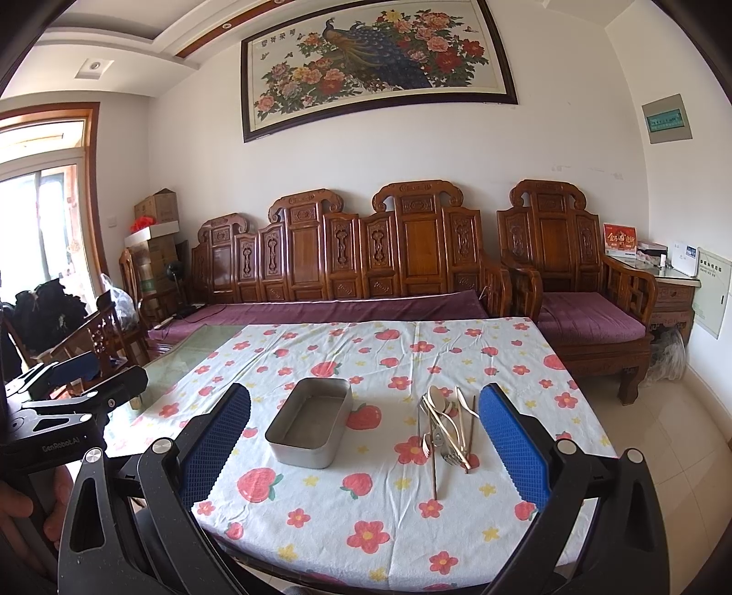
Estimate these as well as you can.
Question: Figure out whether the point at 174,175 or the point at 202,97 is nearer the camera.
Answer: the point at 202,97

Question: Is the point at 572,170 more than 2 meters from where the picture was taken? (yes/no)
Answer: no

Question: Could you check if the point at 387,255 is closer to the camera than 0.7 meters? (yes/no)
Answer: no

